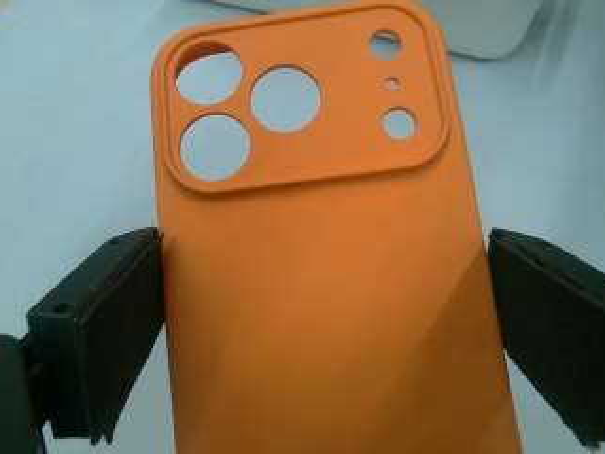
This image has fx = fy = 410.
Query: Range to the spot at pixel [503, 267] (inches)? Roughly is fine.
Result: 3 inches
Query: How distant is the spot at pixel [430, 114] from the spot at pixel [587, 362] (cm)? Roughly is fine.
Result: 5 centimeters
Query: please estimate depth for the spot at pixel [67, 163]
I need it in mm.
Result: 247 millimeters
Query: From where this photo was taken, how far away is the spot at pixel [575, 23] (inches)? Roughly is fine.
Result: 11 inches
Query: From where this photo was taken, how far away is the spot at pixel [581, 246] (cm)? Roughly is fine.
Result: 20 centimeters
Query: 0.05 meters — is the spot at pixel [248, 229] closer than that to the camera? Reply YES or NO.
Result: NO
